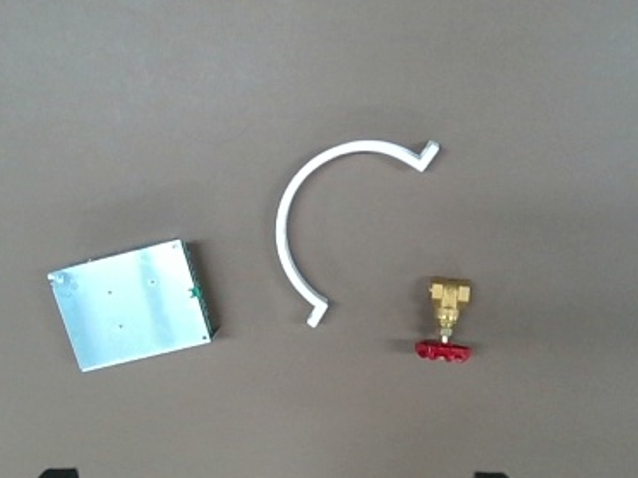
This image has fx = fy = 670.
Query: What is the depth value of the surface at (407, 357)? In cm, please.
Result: 63.6 centimeters.
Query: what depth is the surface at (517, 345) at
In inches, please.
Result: 24.7 inches.
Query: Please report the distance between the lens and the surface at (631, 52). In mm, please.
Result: 578 millimeters.
